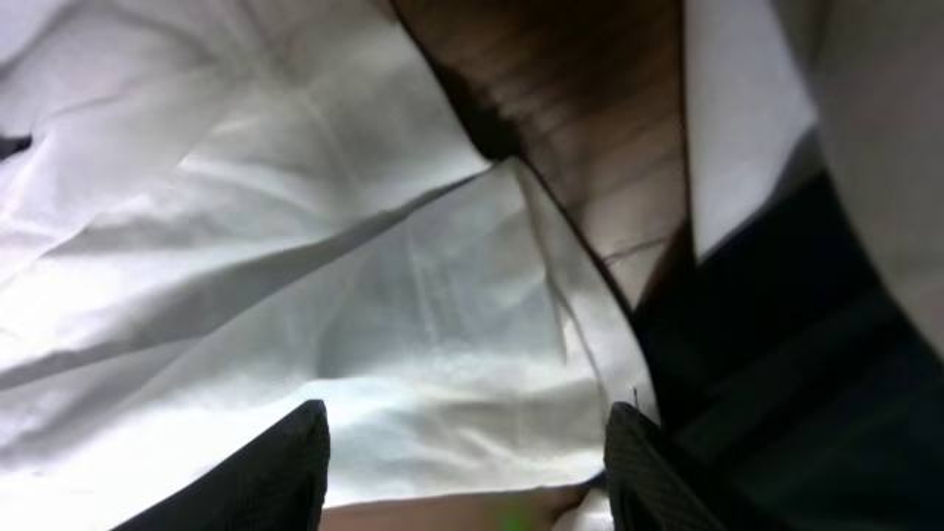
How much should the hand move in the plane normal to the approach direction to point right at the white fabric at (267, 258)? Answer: 48 mm to the left / 24 mm up
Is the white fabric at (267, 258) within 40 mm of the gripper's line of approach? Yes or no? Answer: No
